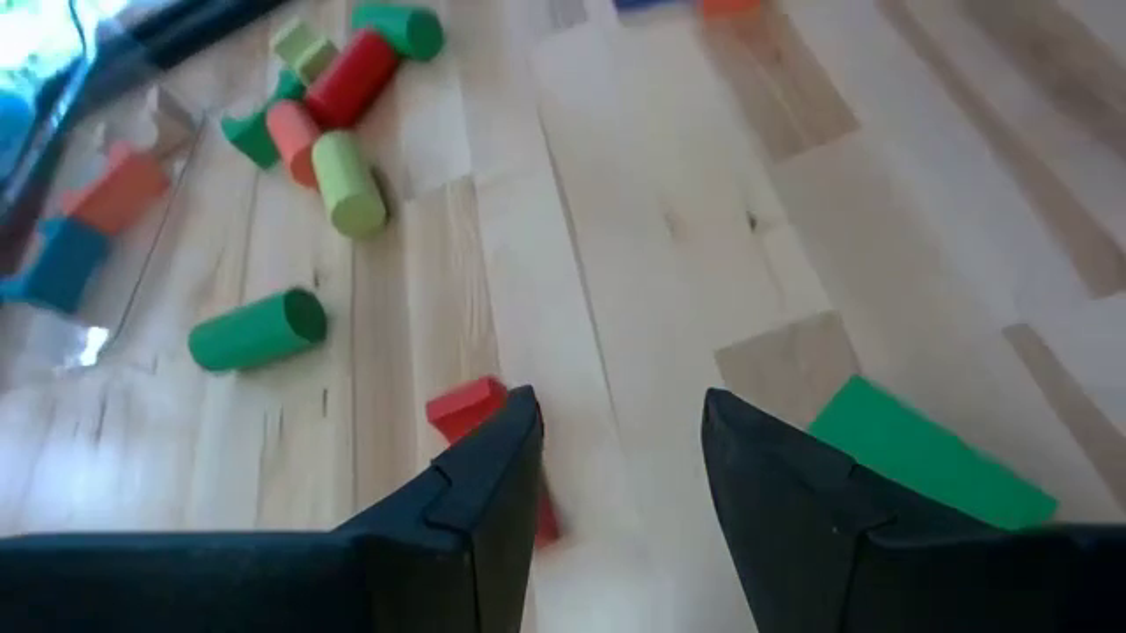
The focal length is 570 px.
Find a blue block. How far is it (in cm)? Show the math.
Position in the image: (48, 287)
Opposite edges: (34, 303), (80, 222)
Size in the image = √((80 − 34)² + (303 − 222)²) = 93 px
True size ≈ 6.2 cm
Depth = focal length × true size / size in the image = 570 × 6.2 / 93 = 38.0 cm
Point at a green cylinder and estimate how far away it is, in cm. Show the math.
Position in the image: (271, 327)
Opposite edges: (191, 355), (323, 311)
Size in the image = √((323 − 191)² + (355 − 311)²) = 139 px
True size ≈ 6.8 cm
Depth = focal length × true size / size in the image = 570 × 6.8 / 139 = 27.9 cm
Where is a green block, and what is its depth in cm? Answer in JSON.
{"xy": [866, 424], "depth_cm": 17.5}
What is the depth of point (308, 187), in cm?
34.4
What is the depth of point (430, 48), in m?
0.366
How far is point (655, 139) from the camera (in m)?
0.274
